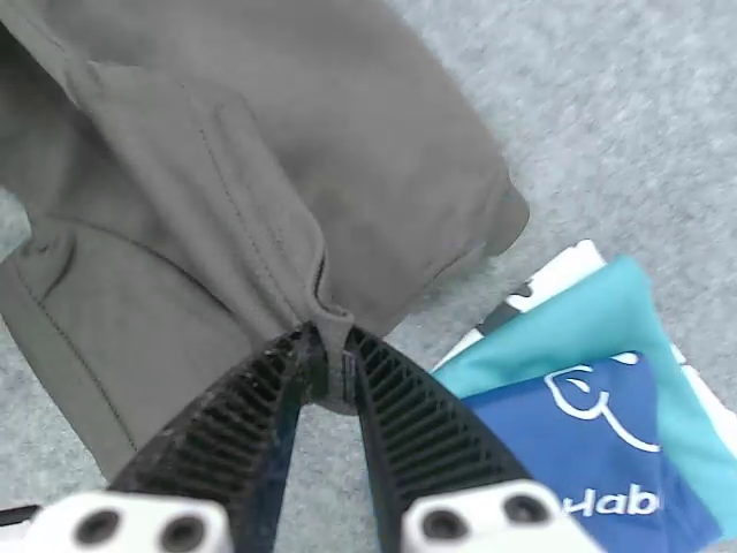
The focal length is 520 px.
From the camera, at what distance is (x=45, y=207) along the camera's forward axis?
220 millimetres

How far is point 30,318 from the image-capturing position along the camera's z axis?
0.767 feet

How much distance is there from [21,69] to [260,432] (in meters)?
0.192

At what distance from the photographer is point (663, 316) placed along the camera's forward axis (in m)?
0.289

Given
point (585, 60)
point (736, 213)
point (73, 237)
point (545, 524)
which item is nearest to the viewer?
point (545, 524)

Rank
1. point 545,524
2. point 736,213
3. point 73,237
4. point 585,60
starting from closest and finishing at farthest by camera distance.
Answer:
point 545,524 < point 73,237 < point 585,60 < point 736,213

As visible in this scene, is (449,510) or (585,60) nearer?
(449,510)

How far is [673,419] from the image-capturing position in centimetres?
26.9

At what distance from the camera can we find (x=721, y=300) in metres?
0.293

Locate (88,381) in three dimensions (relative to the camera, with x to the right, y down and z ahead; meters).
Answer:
(-0.126, 0.051, 0.242)

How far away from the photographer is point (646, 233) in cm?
27.5

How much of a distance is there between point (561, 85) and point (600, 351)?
0.423 ft

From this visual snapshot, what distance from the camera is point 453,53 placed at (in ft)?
0.779

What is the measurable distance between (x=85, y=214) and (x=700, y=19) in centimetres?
29.9

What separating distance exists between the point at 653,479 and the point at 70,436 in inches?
11.00

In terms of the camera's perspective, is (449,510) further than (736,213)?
No

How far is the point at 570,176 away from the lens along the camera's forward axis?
0.261 meters

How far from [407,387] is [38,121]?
0.627 feet

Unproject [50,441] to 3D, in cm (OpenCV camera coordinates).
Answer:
(-14.8, 8.1, 24.9)

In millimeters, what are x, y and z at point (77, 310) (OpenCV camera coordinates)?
(-126, 17, 232)

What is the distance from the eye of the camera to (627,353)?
253 mm

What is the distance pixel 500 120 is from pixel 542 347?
11.0cm
